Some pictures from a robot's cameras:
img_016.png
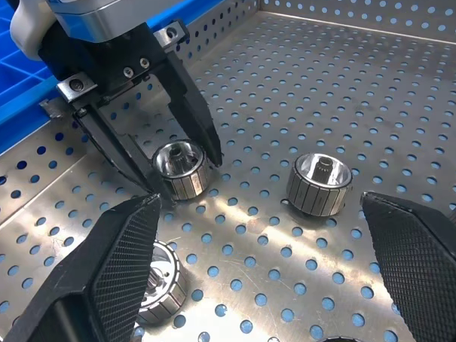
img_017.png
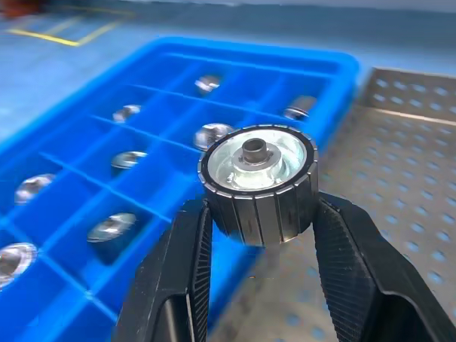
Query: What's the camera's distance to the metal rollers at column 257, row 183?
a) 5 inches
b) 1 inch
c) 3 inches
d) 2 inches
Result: c)
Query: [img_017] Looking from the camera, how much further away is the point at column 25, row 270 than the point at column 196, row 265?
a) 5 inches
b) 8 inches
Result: a)
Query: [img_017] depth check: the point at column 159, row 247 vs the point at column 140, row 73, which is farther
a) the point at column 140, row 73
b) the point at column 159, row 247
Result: a)
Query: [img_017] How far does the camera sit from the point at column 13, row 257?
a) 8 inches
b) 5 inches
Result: a)
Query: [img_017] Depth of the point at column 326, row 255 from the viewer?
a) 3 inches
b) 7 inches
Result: a)
